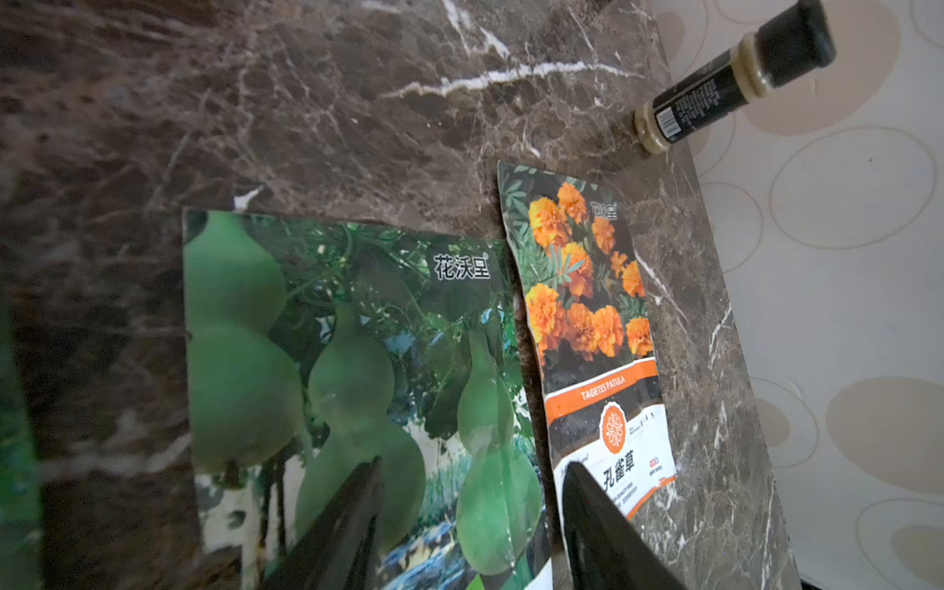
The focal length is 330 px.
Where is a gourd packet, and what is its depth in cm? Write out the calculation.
Pixel: (352, 342)
Edge pixels: (190, 403), (524, 395)
Apparent span = sqrt((524 - 190)**2 + (403 - 395)**2) = 334 px
Actual span ~ 10.9 cm
Depth = focal length * actual span / apparent span = 330 * 10.9 / 334 = 10.8 cm
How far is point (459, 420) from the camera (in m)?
0.119
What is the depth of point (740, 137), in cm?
36.3
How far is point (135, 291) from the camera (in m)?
0.077
